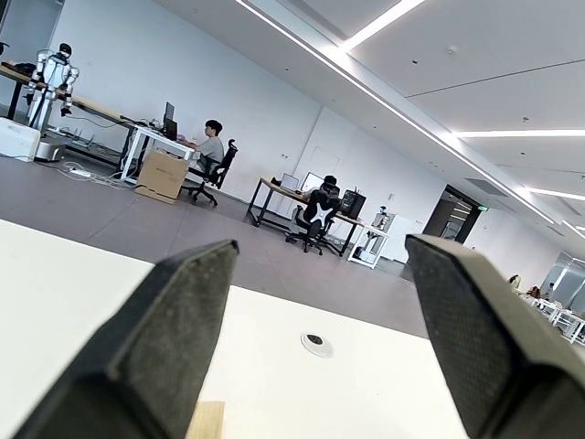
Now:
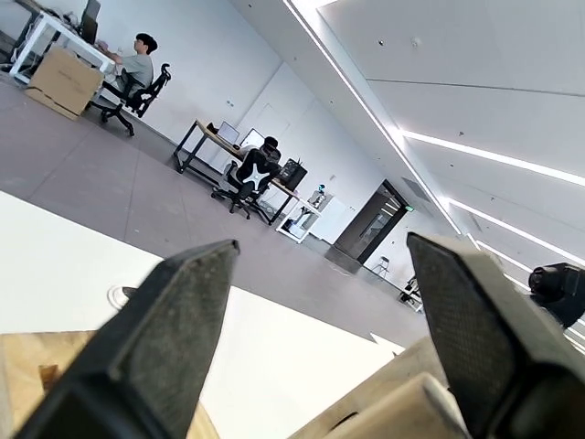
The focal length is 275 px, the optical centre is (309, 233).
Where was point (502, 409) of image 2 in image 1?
on the gripper
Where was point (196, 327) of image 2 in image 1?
on the gripper
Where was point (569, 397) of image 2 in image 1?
on the gripper
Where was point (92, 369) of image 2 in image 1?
on the gripper
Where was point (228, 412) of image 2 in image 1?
out of view
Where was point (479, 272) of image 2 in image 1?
on the gripper
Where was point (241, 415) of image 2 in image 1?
out of view
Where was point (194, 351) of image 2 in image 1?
on the gripper
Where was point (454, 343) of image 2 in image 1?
on the gripper
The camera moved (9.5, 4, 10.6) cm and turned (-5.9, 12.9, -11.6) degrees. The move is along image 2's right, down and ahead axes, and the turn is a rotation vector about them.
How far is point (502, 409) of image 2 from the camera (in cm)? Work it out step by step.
In image 1: it moves with the camera, so can't triangulate
Depth by eye ≈ 4.9 cm
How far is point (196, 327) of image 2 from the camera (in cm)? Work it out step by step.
In image 1: it moves with the camera, so can't triangulate
Depth by eye ≈ 7.1 cm
